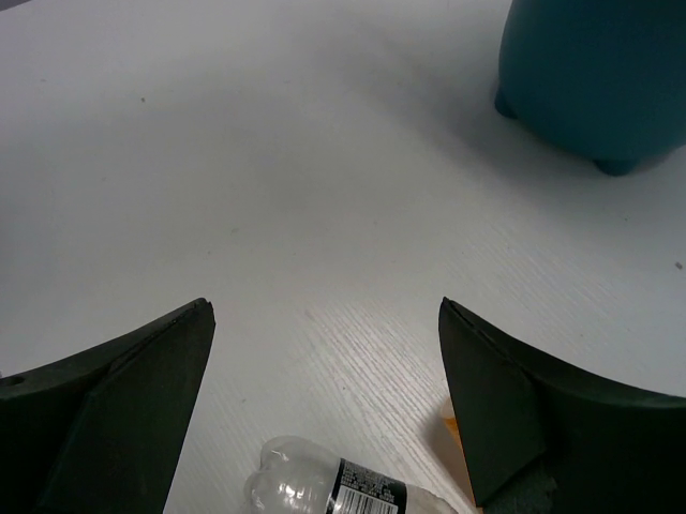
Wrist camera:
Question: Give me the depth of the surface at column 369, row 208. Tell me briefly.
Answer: The camera is 374mm from the surface at column 369, row 208.

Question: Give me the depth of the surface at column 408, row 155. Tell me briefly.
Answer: The camera is 402mm from the surface at column 408, row 155.

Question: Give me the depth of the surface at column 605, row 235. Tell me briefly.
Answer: The camera is 360mm from the surface at column 605, row 235.

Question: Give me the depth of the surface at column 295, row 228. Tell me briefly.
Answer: The camera is 365mm from the surface at column 295, row 228.

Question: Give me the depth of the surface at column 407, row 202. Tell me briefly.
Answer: The camera is 377mm from the surface at column 407, row 202.

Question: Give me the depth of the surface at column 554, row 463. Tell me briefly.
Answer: The camera is 69mm from the surface at column 554, row 463.

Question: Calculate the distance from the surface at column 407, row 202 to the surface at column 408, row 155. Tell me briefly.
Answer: ~55mm

